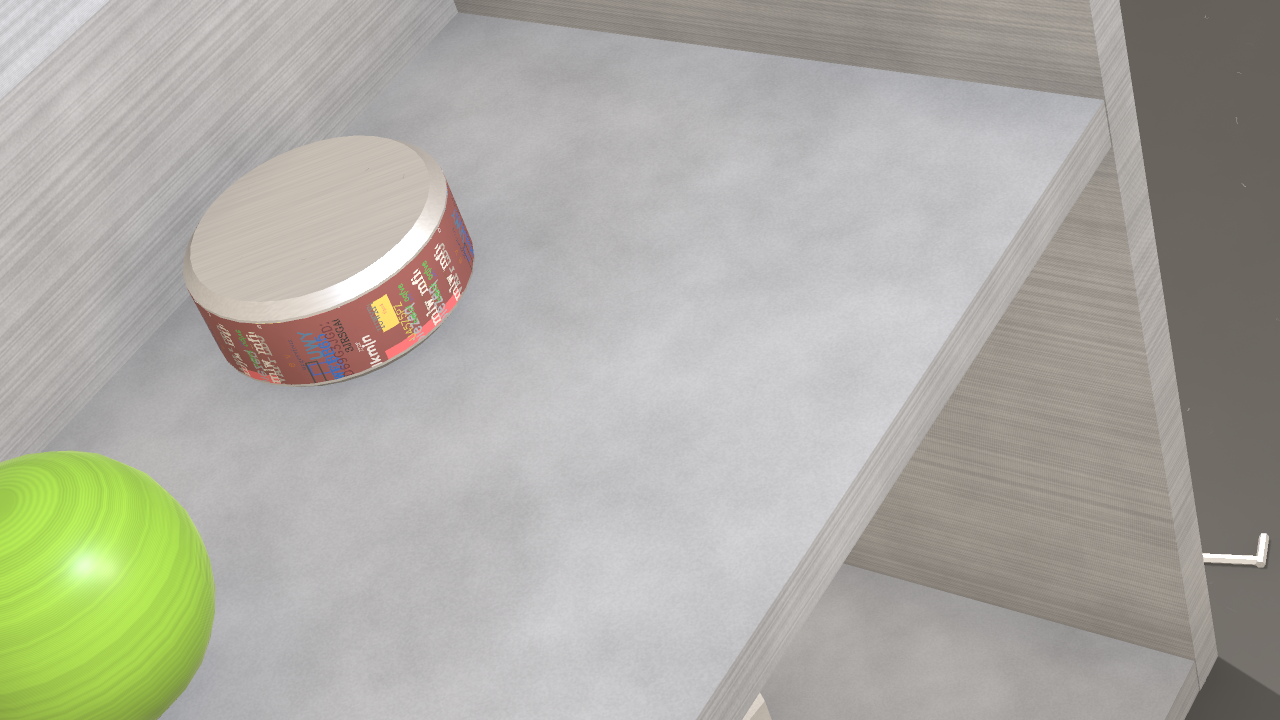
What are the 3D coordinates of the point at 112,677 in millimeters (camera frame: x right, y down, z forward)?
(-129, 77, 537)

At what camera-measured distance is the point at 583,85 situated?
0.743m

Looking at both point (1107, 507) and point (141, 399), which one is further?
point (1107, 507)

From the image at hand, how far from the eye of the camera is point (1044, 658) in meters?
0.856

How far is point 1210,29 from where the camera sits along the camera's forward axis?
1.145 metres

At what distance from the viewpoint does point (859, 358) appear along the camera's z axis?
0.608 m

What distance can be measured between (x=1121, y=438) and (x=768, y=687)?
0.194 m

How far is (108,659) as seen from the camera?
53.5cm

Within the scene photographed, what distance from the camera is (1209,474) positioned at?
925 mm

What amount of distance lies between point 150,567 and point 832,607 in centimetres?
41.5

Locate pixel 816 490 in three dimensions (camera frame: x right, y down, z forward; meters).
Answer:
(0.046, 0.034, 0.576)

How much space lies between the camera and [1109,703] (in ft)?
2.730

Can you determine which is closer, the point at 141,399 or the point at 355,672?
the point at 355,672

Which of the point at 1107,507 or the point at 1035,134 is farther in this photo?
the point at 1107,507

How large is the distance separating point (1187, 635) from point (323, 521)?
365 millimetres

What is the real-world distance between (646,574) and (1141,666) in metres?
0.336

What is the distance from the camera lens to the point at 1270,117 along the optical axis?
1082 millimetres

